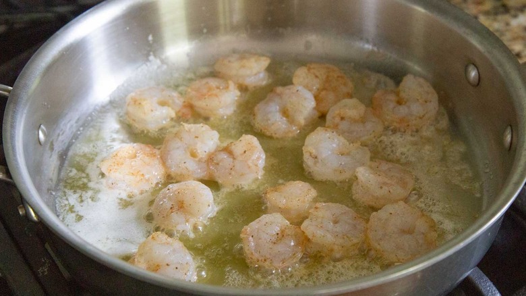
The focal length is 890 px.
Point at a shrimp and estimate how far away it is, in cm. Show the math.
Location: (400, 232)
Edges: (366, 232), (436, 234)
Size in the image = sqrt((436 - 366)^2 + (234 - 232)^2) = 70 px
Actual size ≈ 3.9 cm
Depth = focal length * actual size / size in the image = 890 * 3.9 / 70 = 49.6 cm
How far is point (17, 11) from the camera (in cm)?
61.4
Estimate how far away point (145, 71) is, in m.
0.639
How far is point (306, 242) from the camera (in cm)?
50.7
